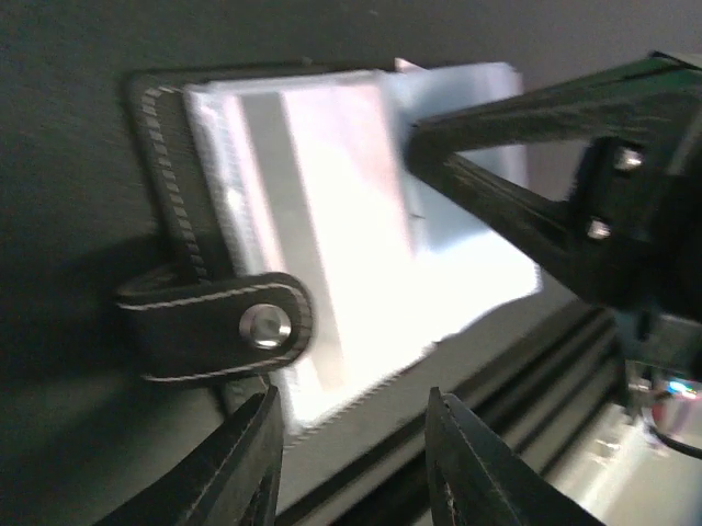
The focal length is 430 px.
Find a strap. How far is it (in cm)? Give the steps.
Position in the image: (201, 333)
Edges: (132, 326), (312, 326)
Apparent size = 312 - 132 = 180 px
Physical size: about 3.7 cm
Depth = focal length * physical size / apparent size = 430 * 3.7 / 180 = 8.8 cm
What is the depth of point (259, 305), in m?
0.091
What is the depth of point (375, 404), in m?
0.150
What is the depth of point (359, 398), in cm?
14.2
